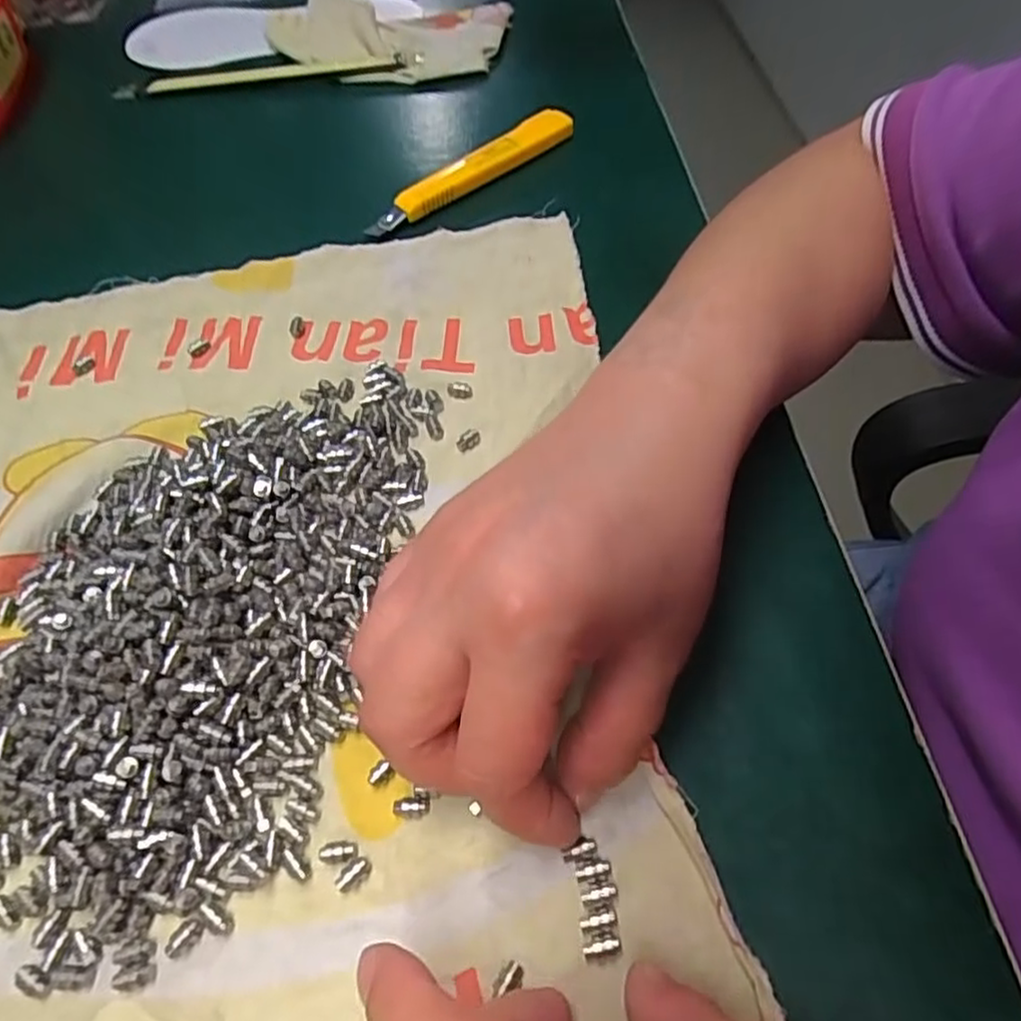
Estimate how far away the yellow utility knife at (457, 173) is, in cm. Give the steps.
Opposite edges: (366, 233), (570, 116)
Actual size across the view ≈ 12.6 cm
Size in pixels = √((570 − 366)² + (233 − 116)²) = 235 px
Focal length ≈ 690 px
Distance = focal length × actual size / size in pixels = 690 × 12.6 / 235 = 37.0 cm
